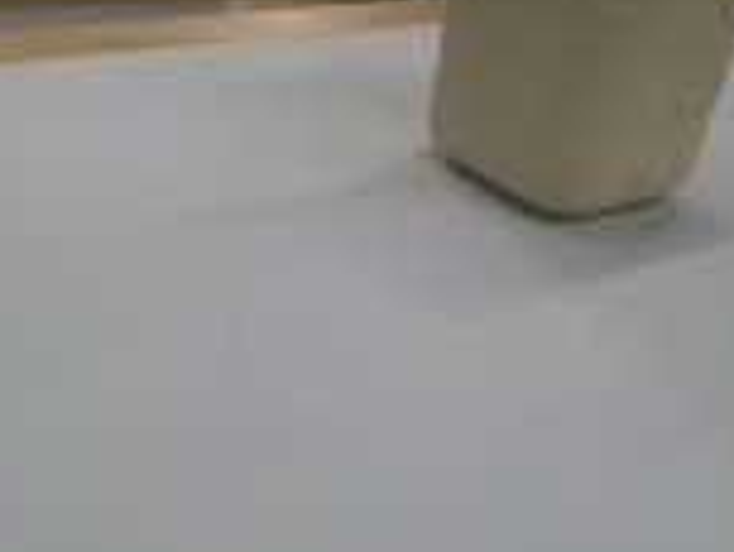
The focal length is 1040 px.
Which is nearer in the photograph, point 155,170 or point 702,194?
point 155,170

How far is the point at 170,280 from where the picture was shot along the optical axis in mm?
291

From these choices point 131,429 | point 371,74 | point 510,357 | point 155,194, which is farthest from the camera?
point 371,74

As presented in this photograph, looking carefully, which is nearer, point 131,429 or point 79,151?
point 131,429

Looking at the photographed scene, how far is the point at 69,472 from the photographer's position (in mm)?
216

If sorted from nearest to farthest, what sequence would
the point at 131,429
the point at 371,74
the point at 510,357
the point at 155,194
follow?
the point at 131,429, the point at 510,357, the point at 155,194, the point at 371,74

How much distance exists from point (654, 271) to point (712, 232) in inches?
1.87

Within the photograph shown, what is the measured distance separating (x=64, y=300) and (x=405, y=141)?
0.567 ft

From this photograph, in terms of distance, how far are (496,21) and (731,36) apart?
80 millimetres

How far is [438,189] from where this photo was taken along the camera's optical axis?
37.2 cm

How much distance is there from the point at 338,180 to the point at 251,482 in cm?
16.4

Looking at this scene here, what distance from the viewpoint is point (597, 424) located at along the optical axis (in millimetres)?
261

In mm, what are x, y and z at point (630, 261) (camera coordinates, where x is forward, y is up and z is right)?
(344, 4, 86)

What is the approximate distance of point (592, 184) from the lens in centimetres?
35.3

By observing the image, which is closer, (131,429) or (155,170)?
(131,429)

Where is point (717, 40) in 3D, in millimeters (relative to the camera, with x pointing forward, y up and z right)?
(351, 77, 116)

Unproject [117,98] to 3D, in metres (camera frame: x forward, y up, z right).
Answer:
(0.404, 0.068, -0.096)

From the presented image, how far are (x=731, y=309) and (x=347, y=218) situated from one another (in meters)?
0.12

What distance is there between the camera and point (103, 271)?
0.29 metres

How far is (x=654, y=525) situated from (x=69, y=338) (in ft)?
0.48

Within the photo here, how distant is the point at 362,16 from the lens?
628 mm

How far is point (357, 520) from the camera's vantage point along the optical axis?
0.22 meters

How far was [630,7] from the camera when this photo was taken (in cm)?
32.1
